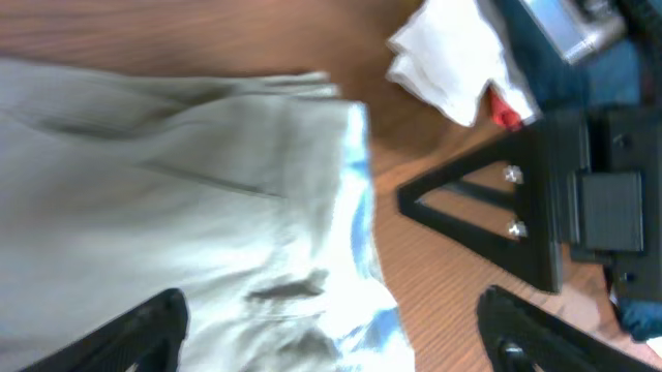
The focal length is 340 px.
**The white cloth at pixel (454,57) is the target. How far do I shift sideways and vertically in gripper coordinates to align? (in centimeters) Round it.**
right: 12 cm; up: 4 cm

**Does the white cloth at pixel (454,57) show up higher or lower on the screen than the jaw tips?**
higher

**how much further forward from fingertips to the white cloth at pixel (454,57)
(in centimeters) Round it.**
approximately 28 cm

